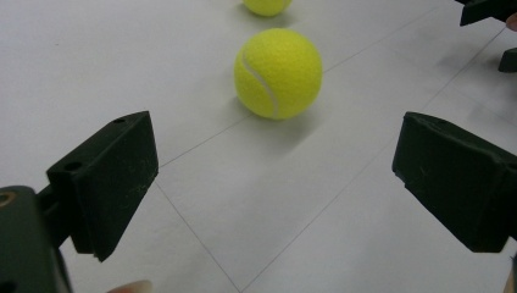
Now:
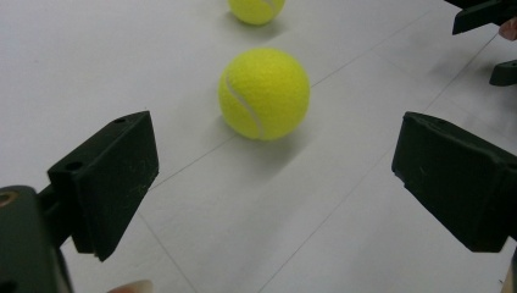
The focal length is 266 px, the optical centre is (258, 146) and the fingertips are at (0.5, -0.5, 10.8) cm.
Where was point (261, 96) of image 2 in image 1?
[277, 72]
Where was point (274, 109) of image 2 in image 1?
[289, 85]
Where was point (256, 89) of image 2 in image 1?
[272, 65]
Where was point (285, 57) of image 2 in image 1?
[300, 37]
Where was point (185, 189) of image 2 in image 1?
[201, 164]
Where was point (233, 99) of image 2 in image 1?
[249, 76]
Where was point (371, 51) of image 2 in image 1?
[379, 43]
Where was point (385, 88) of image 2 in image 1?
[393, 77]
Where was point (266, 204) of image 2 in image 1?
[279, 179]
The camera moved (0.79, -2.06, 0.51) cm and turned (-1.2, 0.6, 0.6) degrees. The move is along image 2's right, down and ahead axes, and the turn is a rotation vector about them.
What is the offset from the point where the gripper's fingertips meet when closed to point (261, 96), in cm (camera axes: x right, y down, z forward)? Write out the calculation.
Match in image 1: (277, 72)
Lens distortion: small
With the camera's turn undone = (277, 72) rotated by (1.2, -0.6, -0.6) degrees = (274, 66)
Shift in y = 66 - 96 = -30 px
Pixels from centre = 66 - 146 = -80 px
Depth = (focal length * move down - pixels from centre * move ahead) / shift = (266 * (-2.06) - (-80) * 0.51) / (-30) = (-547.96 - (-40.8)) / (-30) = -507.16 / (-30) = 16.9 cm
Right of the camera = (x - centre x) * depth / focal length = (261 - 258) * 16.9 / 266 = 0.2 cm
Down from the camera = (y - centre y) * depth / focal length = (96 - 146) * 16.9 / 266 = -3.2 cm
Offset = (right, down, depth) - fingertips = (0.2, -3.2, 16.9) - (0.5, -0.5, 10.8) = (-0.3, -2.7, 6.1) cm
Is that point where the fingertips would close? no
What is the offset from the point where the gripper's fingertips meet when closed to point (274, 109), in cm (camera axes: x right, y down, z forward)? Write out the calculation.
Match in image 1: (289, 85)
Lens distortion: small
With the camera's turn undone = (289, 85) rotated by (1.2, -0.6, -0.6) degrees = (286, 79)
Shift in y = 79 - 109 = -30 px
Pixels from centre = 79 - 146 = -67 px
Depth = (focal length * move down - pixels from centre * move ahead) / shift = (266 * (-2.06) - (-67) * 0.51) / (-30) = (-547.96 - (-34.17)) / (-30) = -513.79 / (-30) = 17.1 cm
Right of the camera = (x - centre x) * depth / focal length = (274 - 258) * 17.1 / 266 = 1.0 cm
Down from the camera = (y - centre y) * depth / focal length = (109 - 146) * 17.1 / 266 = -2.4 cm
Offset = (right, down, depth) - fingertips = (1.0, -2.4, 17.1) - (0.5, -0.5, 10.8) = (0.5, -1.9, 6.3) cm
Is that point where the fingertips would close? no
